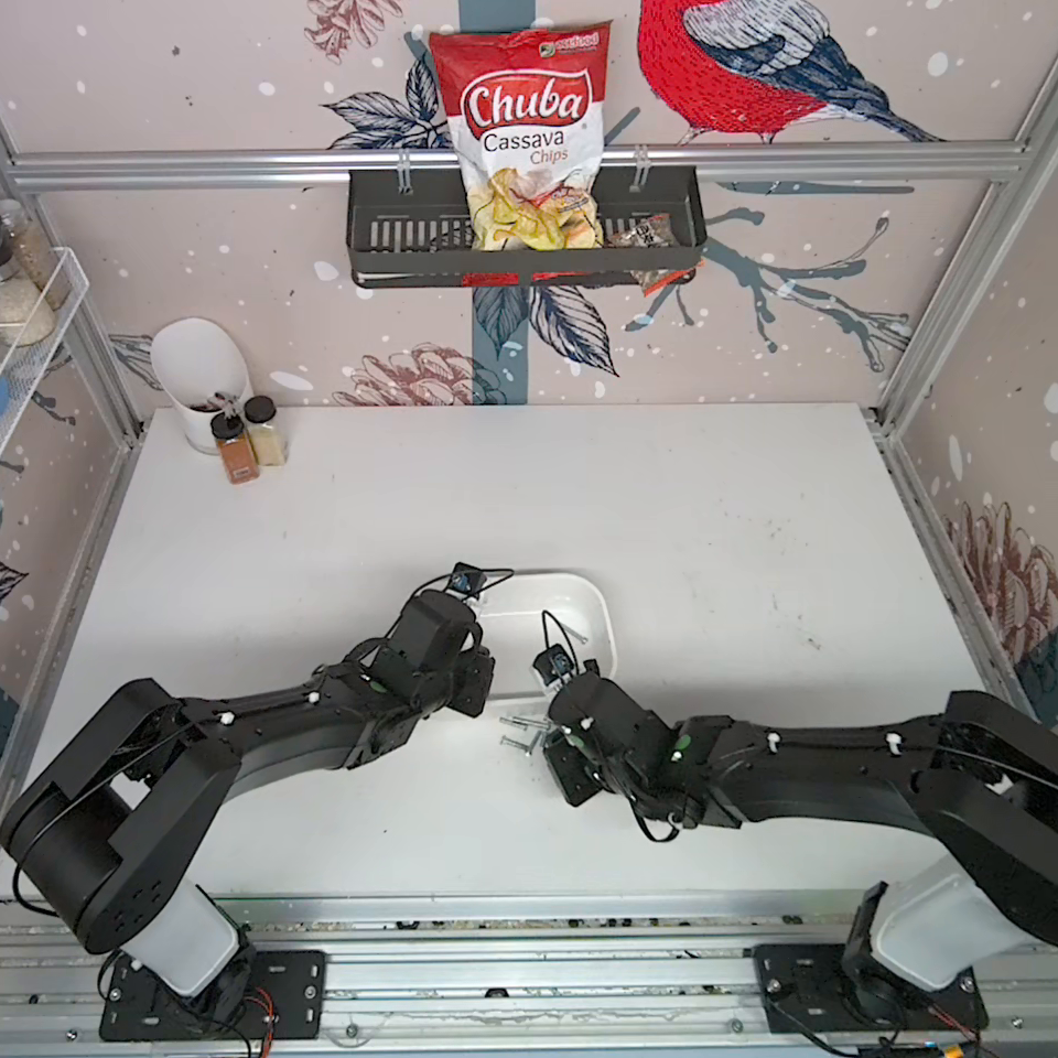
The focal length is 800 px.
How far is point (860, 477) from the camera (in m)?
1.177
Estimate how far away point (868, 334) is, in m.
1.203
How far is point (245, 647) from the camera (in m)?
0.999
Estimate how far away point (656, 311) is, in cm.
116.6
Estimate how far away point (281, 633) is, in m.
0.998
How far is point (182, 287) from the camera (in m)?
1.100
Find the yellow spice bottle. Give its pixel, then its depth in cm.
(263, 428), 112.1 cm
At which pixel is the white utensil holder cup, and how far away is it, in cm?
(198, 364), 112.9 cm
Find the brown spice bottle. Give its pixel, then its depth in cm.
(240, 462), 112.9 cm
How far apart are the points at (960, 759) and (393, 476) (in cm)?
81.0
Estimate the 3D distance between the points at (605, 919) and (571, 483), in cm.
56.3
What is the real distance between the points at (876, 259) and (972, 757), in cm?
83.3
